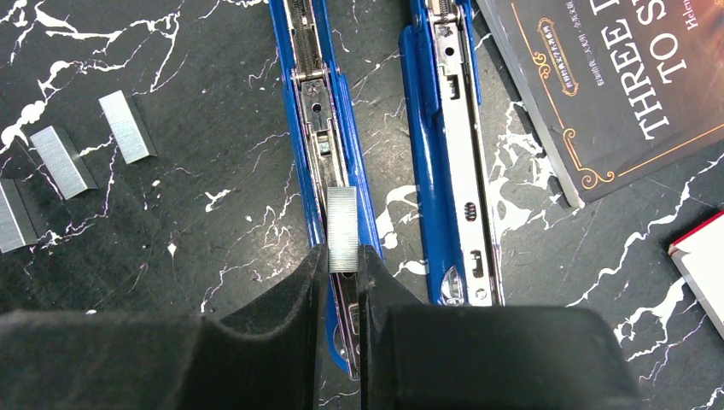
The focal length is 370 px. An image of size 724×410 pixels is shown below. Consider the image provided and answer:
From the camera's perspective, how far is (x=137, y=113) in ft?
0.603

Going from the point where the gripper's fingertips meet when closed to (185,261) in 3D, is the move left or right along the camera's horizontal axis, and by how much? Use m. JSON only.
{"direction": "left", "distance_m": 0.083}

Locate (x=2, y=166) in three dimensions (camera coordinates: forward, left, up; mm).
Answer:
(186, 183, 21)

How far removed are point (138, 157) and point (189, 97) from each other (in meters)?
0.038

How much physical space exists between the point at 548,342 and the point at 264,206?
0.561ft

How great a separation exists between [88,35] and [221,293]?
0.477 feet

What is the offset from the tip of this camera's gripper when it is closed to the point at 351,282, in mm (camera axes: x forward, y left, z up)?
(16, -3, -15)

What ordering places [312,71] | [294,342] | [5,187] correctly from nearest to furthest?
1. [294,342]
2. [312,71]
3. [5,187]

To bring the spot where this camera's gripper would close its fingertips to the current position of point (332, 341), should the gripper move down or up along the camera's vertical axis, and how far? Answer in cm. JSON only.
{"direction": "down", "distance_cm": 5.0}

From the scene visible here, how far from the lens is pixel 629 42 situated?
177 millimetres

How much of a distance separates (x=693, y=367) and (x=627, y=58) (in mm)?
167

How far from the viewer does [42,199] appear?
18.7 centimetres

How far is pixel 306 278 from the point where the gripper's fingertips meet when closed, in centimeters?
4.6

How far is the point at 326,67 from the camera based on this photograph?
161 mm

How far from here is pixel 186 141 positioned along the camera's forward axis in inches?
7.35

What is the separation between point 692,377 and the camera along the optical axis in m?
0.198

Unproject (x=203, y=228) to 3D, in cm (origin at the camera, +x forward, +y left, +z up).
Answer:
(18.9, 8.2, -1.0)

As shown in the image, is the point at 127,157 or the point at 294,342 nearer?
the point at 294,342

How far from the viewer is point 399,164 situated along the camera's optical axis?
0.621 ft

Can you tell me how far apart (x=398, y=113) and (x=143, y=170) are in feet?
0.435

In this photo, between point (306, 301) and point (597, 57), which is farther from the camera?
point (597, 57)

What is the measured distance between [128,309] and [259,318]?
0.513ft

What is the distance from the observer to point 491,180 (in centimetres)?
19.0

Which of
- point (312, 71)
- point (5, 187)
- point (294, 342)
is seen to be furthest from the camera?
point (5, 187)

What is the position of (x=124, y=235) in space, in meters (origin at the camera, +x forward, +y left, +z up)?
(0.189, 0.123, -0.014)

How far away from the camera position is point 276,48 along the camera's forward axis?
18.5cm
